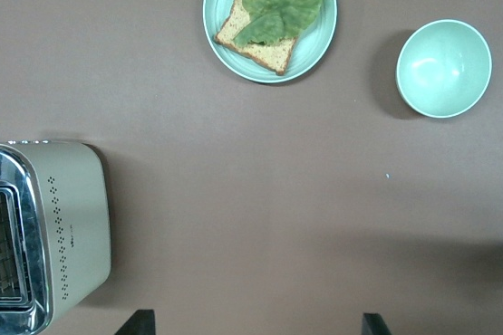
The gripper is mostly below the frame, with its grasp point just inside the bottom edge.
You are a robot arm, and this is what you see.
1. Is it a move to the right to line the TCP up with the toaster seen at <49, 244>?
Nope.
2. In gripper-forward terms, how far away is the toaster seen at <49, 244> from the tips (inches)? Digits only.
11
